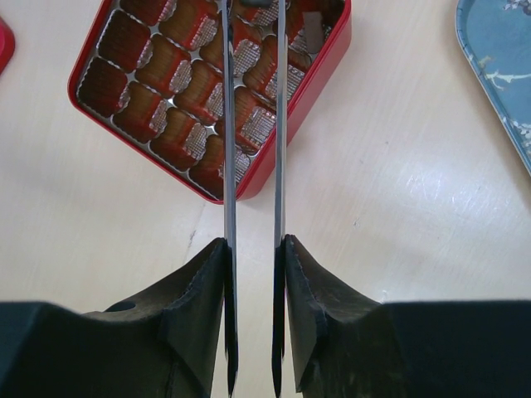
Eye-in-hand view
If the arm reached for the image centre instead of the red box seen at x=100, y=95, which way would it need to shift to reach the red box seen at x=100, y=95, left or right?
Left.
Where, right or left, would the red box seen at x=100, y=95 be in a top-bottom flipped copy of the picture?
Left.
